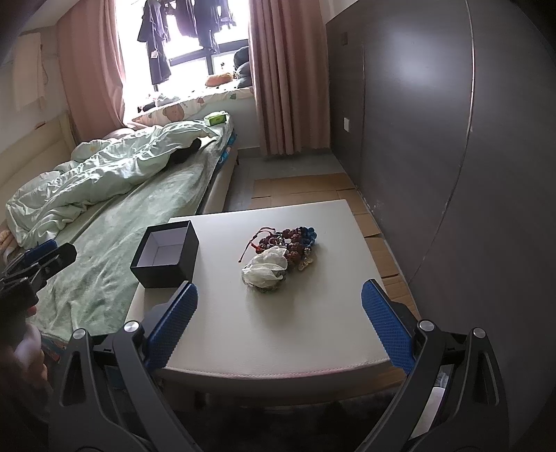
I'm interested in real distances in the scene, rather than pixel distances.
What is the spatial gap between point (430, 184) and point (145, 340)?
790 mm

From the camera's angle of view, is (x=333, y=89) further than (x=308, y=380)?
Yes

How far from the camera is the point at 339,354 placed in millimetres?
235

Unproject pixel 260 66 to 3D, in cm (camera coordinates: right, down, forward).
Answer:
(-13.6, -118.9, 130.4)

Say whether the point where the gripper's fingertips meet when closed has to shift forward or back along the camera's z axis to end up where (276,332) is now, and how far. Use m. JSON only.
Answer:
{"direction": "forward", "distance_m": 0.144}

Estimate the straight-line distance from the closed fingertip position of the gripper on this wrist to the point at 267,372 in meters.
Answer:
0.182

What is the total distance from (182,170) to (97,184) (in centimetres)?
40.3

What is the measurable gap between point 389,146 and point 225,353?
0.976 m

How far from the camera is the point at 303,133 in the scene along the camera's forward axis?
1.711 meters

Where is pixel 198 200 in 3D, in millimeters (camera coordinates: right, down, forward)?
(-305, -86, 768)

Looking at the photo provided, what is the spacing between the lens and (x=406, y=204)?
76.3 cm

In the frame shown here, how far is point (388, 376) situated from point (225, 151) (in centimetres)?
142.9

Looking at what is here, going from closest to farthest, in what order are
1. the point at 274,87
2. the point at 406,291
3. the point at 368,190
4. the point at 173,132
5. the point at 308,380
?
the point at 308,380 → the point at 406,291 → the point at 173,132 → the point at 368,190 → the point at 274,87

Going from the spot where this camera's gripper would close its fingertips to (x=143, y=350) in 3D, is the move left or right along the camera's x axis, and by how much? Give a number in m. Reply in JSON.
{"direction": "left", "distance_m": 0.052}

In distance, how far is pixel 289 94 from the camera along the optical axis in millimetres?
1469

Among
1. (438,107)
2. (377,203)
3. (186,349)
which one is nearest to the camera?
(186,349)

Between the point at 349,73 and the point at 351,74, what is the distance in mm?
28

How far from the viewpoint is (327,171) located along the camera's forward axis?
5.230 ft

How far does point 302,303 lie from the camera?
30.9 cm

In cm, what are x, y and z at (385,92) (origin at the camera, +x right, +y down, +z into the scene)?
(47.6, -58.2, 73.0)

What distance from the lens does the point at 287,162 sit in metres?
1.774

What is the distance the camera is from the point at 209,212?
88.9cm

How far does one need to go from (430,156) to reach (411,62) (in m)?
0.359

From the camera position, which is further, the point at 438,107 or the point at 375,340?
the point at 438,107

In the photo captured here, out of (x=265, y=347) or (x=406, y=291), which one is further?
(x=406, y=291)

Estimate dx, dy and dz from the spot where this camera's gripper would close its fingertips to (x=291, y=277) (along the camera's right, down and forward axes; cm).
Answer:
(2.1, 5.3, 22.0)

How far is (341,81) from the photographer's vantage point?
3.973 feet
